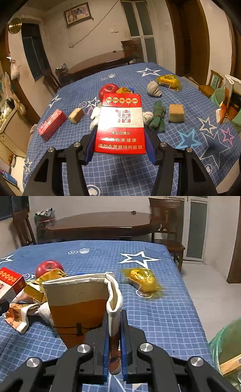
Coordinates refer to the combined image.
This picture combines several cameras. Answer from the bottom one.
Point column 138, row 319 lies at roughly 308 mm from the camera.
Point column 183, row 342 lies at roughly 257 mm from the camera.
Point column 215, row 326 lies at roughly 1186 mm from the camera.
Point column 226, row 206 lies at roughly 1554 mm from the camera.
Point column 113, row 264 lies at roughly 521 mm from the camera.
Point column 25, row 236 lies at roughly 1618 mm from the camera.
